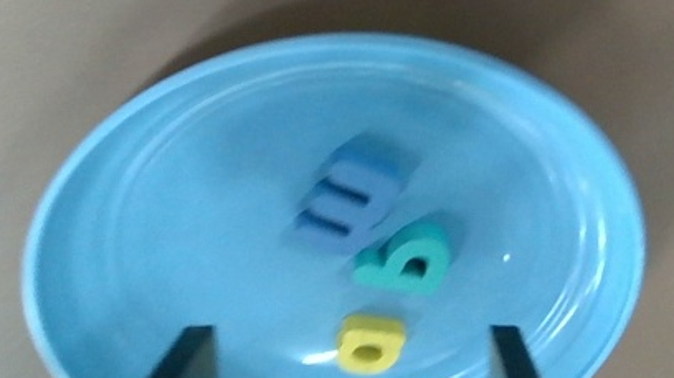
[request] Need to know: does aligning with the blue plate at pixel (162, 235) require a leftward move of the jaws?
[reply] Yes.
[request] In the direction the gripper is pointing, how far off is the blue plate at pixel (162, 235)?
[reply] 0.044 m.
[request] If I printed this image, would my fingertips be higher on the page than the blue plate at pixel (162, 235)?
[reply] No.
